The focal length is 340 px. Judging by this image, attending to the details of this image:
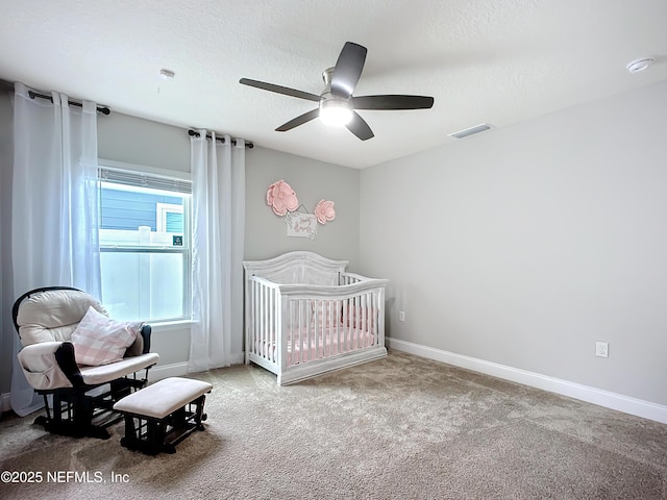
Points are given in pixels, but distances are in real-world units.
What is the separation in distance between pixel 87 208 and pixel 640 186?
14.1ft

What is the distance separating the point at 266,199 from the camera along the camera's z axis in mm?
3943

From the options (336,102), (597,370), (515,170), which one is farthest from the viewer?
(515,170)

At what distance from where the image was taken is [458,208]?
3.70m

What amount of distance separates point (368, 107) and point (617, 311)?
8.03 ft

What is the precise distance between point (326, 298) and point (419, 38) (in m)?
2.35

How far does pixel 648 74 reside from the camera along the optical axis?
233cm

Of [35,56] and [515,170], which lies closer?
[35,56]

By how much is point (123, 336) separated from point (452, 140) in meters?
3.55

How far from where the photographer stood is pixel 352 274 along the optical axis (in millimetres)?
4426

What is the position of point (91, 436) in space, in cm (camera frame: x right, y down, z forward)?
(-153, 118, 214)

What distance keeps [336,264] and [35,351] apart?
307 cm

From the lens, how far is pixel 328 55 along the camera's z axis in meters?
2.13

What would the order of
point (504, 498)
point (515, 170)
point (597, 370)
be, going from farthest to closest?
point (515, 170)
point (597, 370)
point (504, 498)

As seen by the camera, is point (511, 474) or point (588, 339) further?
point (588, 339)

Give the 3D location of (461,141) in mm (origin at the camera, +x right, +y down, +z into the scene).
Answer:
(1367, -1166, 3631)

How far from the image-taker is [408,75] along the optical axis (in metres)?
2.35

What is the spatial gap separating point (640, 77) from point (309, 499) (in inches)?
133

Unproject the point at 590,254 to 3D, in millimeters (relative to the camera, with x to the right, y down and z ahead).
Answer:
(2084, 38, 2750)

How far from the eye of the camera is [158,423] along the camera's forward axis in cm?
197

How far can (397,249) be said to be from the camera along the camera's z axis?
172 inches

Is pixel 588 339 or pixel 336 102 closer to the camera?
pixel 336 102

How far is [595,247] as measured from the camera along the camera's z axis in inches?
107
